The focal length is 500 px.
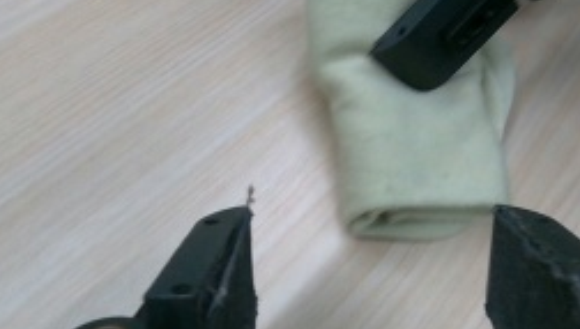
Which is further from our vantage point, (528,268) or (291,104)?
(291,104)

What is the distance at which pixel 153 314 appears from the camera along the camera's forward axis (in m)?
0.068

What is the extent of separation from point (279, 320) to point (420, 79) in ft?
0.288

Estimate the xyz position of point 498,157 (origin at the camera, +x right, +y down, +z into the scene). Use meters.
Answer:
(0.068, -0.002, 0.159)

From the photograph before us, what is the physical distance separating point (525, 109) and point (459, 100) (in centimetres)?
3.1

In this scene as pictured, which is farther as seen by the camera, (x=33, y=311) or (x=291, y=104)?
(x=291, y=104)

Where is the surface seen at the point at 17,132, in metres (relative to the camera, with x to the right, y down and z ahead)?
(-0.082, -0.009, 0.160)

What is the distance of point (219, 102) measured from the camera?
17.1 centimetres

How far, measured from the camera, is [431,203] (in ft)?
0.480

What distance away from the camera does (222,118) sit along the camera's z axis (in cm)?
16.8

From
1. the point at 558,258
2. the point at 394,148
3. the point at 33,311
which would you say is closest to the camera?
the point at 558,258

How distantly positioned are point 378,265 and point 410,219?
18mm

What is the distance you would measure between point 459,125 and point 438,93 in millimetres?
13

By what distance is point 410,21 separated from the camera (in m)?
0.156

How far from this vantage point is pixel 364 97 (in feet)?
0.526

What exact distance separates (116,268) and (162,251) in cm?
1.3

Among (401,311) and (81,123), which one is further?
(81,123)

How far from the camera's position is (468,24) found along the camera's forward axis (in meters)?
0.152

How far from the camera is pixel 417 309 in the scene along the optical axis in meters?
0.137

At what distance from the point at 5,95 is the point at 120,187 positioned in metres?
0.051

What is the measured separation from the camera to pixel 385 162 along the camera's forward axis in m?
0.151

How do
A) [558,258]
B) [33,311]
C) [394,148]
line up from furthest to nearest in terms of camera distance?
1. [394,148]
2. [33,311]
3. [558,258]

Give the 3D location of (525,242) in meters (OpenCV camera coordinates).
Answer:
(0.037, 0.012, 0.075)
